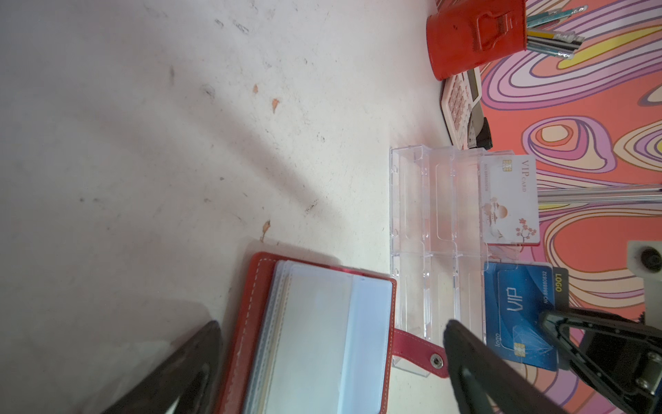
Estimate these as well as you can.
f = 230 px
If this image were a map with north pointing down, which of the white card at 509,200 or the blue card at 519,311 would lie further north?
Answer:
the blue card
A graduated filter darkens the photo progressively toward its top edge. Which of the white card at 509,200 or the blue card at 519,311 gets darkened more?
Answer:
the white card
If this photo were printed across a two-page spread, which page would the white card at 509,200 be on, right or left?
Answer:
right
